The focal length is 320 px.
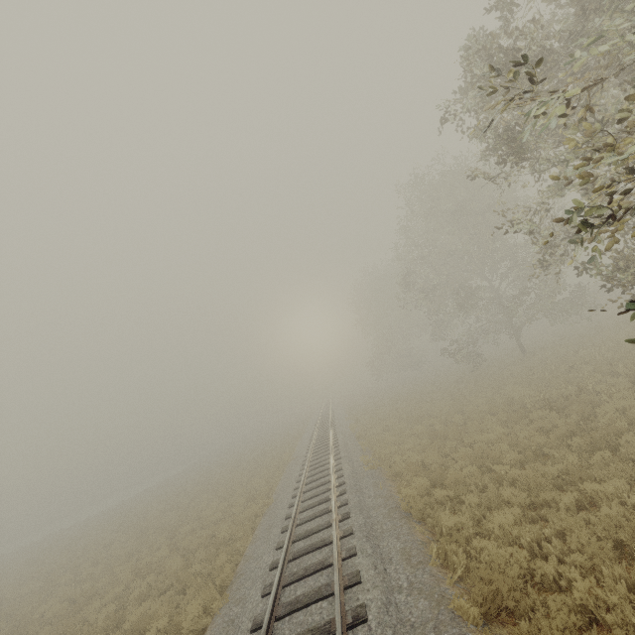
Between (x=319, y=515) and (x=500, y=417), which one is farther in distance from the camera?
(x=500, y=417)

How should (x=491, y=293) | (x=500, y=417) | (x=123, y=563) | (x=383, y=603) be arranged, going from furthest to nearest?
(x=491, y=293)
(x=123, y=563)
(x=500, y=417)
(x=383, y=603)

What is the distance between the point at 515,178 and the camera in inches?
1021

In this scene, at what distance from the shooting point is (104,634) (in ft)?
30.7

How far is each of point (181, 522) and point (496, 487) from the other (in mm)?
18547

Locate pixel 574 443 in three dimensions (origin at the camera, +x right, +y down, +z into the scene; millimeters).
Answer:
(7450, 3632, 9188)

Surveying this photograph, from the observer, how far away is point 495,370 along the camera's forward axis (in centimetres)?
2588

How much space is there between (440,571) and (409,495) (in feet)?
9.99

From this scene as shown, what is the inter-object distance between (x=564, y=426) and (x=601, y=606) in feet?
22.5

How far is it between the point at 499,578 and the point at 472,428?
951cm

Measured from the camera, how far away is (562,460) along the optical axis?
8914 millimetres

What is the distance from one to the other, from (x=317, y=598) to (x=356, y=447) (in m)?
12.5

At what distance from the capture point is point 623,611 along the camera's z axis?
4.52 metres

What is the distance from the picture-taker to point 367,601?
6.08m

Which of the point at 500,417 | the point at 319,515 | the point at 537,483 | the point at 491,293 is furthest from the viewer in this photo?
the point at 491,293

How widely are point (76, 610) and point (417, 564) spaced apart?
548 inches

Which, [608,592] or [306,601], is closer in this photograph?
[608,592]

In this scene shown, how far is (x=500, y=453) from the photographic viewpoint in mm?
10344

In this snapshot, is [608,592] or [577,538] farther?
[577,538]

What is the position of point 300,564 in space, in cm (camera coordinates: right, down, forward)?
(-46, 652, 840)

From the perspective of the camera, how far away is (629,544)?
5.32 metres

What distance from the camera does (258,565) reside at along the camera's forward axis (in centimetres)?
965
